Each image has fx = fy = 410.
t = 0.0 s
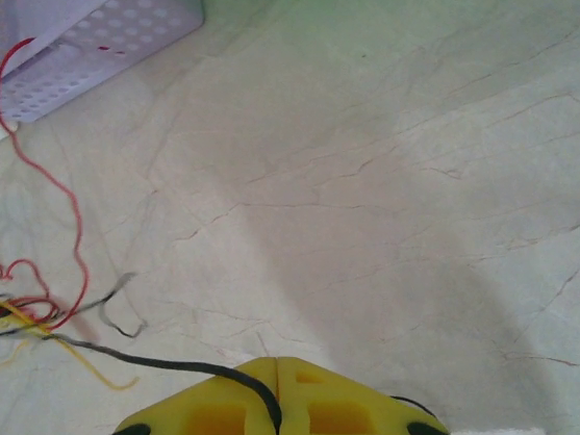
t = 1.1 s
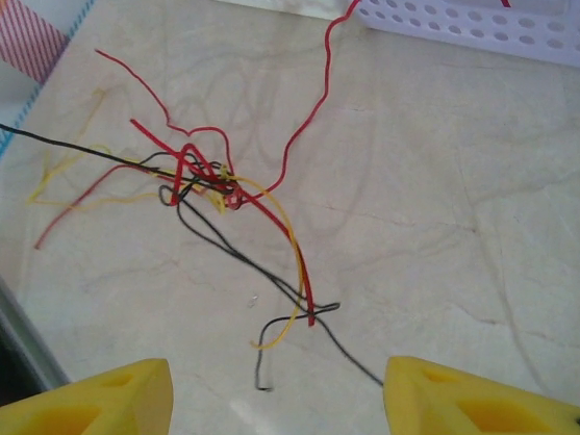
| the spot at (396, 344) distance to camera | 249 millimetres |
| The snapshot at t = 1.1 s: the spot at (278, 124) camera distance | 351 millimetres |
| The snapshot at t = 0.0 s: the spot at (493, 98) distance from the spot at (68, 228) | 366 millimetres |
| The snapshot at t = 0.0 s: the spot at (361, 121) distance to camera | 259 millimetres |
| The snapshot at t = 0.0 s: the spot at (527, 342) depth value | 215 millimetres |
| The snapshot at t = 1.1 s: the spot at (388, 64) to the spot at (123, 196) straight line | 285 millimetres |
